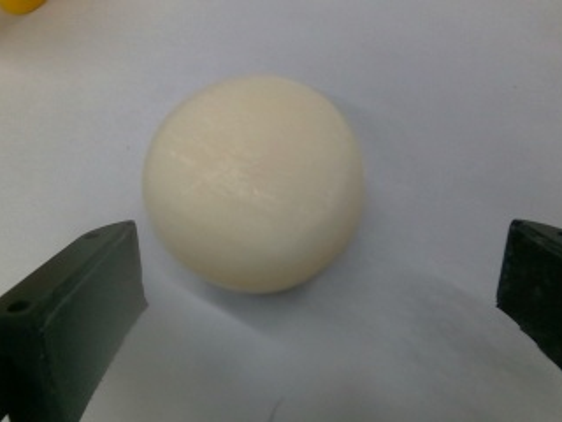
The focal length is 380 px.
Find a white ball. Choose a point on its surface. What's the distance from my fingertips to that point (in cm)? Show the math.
Where the fingertips would meet: pixel (314, 233), depth ≈ 11.2 cm
White ball: pixel (255, 185), depth ≈ 10.7 cm
Ahead = object depth - fingertip depth = 10.7 - 11.2 = -0.5 cm
Right of the fingertips ≈ -1.7 cm
Down from the fingertips ≈ -1.4 cm
Distance = √(ahead² + right² + down²) = √((-0.5)² + (-1.7)² + (-1.4)²) = 2.3 cm
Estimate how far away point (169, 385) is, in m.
0.128
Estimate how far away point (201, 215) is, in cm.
10.6
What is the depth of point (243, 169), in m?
0.108
